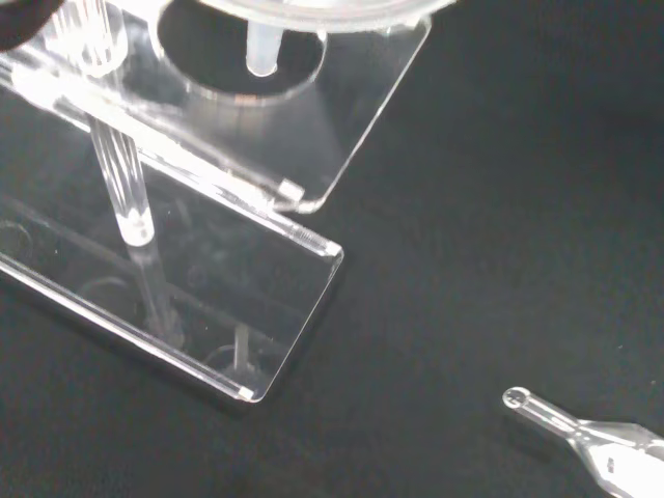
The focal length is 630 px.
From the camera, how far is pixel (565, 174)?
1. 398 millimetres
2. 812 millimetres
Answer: 1. 398 millimetres
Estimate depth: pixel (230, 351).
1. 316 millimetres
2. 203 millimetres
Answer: 1. 316 millimetres
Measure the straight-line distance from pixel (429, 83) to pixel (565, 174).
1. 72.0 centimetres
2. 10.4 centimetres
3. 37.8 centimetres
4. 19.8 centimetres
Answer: 2. 10.4 centimetres
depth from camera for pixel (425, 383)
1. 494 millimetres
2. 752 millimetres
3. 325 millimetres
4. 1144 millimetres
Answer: 3. 325 millimetres
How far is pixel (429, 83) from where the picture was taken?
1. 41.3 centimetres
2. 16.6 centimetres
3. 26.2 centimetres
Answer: 1. 41.3 centimetres
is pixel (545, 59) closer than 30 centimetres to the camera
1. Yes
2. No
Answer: 2. No
